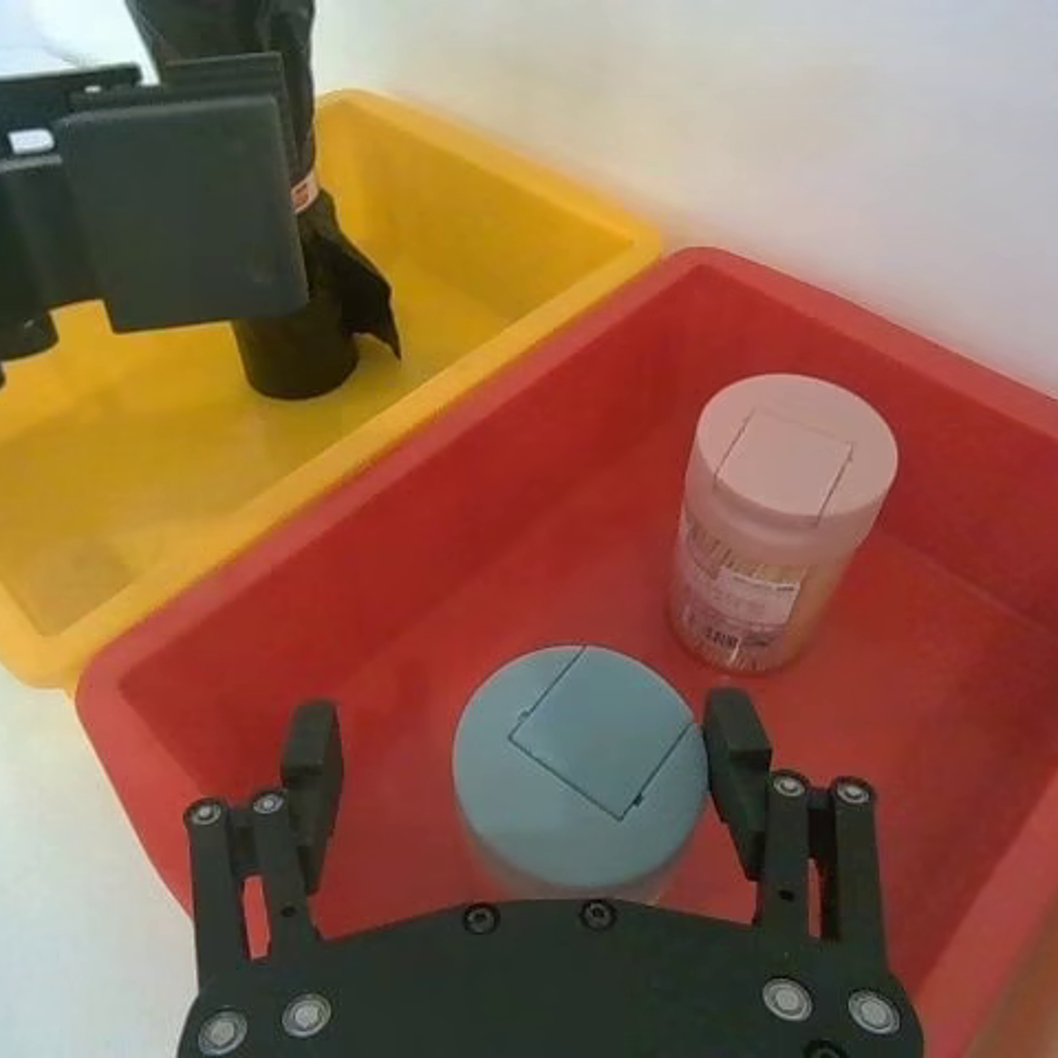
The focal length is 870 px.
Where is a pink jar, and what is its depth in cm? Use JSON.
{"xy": [781, 519], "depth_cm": 20.6}
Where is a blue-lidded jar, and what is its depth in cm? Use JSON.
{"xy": [576, 752], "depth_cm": 15.9}
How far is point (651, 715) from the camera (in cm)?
16.3
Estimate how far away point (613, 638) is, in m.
0.274
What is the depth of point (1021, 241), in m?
0.245
